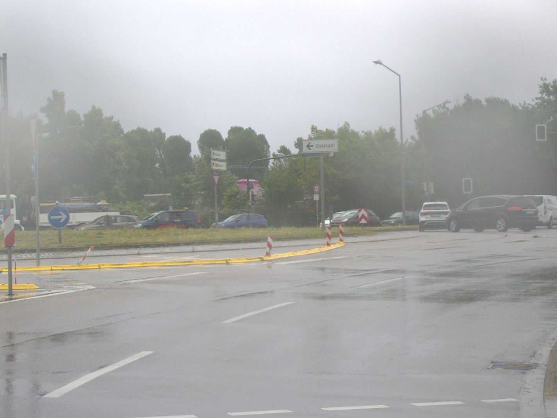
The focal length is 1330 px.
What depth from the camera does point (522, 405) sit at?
10053 mm

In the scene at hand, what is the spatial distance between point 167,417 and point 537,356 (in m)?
4.80

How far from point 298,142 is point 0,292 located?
25.1 metres

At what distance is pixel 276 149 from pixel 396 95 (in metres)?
4.48

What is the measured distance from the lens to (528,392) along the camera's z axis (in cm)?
1069

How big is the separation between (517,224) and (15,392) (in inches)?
1605

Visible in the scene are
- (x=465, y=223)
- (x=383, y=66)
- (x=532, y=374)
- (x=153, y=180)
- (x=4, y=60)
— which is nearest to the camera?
(x=532, y=374)

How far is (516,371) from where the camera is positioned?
39.9ft

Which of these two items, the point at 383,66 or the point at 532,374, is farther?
the point at 383,66

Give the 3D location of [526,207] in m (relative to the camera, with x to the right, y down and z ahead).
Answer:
(10.73, -0.09, 58.12)

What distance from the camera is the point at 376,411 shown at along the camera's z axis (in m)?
9.65

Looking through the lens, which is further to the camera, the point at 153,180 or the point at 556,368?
the point at 153,180

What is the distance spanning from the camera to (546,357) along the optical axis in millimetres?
12977

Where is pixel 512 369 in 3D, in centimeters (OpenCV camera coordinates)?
(212, 144, 1212)

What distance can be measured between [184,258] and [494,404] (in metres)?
20.9

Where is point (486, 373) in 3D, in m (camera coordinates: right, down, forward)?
(1.85, 1.45, 11.92)

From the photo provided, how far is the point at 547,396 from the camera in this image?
34.5 ft

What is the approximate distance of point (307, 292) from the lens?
45621mm

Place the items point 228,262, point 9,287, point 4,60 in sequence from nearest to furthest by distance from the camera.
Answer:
point 4,60 < point 9,287 < point 228,262

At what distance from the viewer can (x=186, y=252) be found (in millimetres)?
33319

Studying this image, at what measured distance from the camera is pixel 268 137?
1774 inches

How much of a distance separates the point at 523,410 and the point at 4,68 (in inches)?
496

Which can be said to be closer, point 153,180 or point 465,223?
point 153,180
